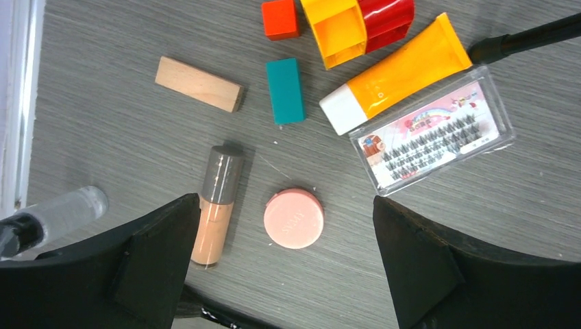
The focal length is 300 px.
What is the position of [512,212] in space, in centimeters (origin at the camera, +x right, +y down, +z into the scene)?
(19.5, 4.0, 25.7)

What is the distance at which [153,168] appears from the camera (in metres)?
0.293

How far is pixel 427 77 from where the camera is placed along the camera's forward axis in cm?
23.0

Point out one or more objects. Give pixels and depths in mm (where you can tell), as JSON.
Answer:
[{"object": "clear lash case", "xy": [434, 139]}, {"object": "wooden block", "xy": [199, 83], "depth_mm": 254}, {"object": "orange tube", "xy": [397, 72], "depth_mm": 229}, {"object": "pink round compact", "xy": [293, 218], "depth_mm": 267}, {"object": "teal block", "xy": [286, 90], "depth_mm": 236}, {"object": "tan tube", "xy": [215, 204], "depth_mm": 261}]

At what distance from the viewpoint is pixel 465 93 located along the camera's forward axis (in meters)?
0.239

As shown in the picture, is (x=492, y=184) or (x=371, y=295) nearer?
(x=492, y=184)

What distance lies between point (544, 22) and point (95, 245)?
31.5cm

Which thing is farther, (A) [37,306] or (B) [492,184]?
(B) [492,184]

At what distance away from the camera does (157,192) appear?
29.8 cm

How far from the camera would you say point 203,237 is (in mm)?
270

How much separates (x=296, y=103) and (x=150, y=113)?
145 millimetres

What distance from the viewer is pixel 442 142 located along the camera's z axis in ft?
0.822

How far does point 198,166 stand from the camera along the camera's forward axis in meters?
0.286

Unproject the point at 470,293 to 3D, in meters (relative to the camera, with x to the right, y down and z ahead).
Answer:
(0.042, 0.030, 0.069)

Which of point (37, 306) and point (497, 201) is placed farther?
point (497, 201)

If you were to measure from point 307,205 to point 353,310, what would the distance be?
126 millimetres

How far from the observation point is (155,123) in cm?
28.3
